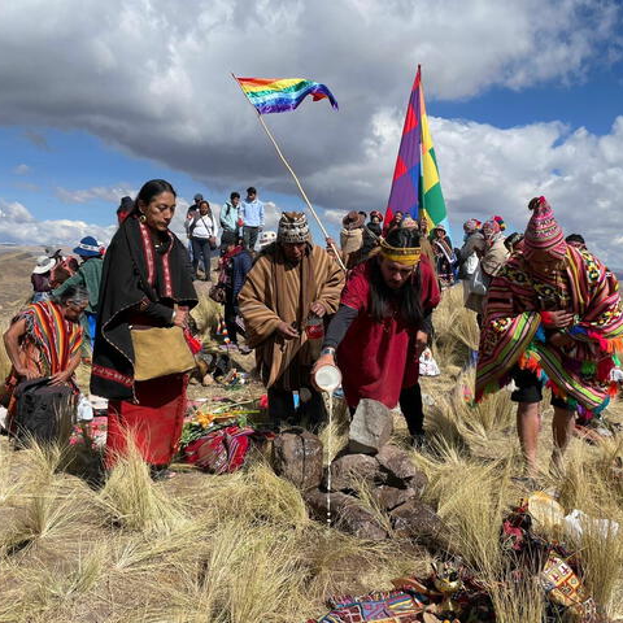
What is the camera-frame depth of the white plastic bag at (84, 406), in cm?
493.8
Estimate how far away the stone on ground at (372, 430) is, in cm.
328.3
